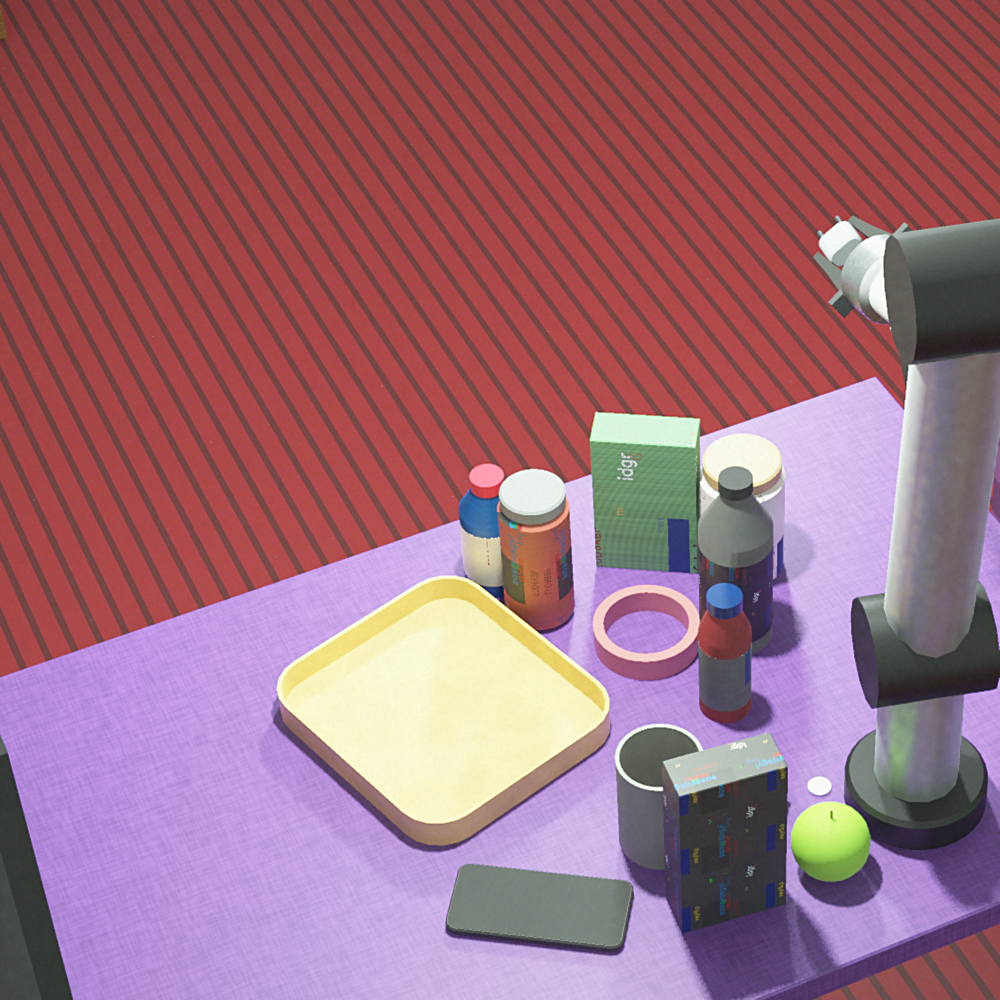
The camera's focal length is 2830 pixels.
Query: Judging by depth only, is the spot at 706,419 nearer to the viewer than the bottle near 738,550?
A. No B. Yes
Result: A
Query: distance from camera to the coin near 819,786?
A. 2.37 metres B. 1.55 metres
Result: A
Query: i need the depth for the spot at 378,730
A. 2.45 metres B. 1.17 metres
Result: A
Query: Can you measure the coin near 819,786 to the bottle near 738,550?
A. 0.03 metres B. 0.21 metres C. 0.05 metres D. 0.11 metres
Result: B
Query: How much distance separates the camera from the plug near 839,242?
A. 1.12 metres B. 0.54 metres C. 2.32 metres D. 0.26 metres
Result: C
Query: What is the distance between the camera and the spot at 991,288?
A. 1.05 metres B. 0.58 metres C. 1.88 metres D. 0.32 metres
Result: C
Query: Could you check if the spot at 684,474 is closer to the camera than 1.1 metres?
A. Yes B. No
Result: B
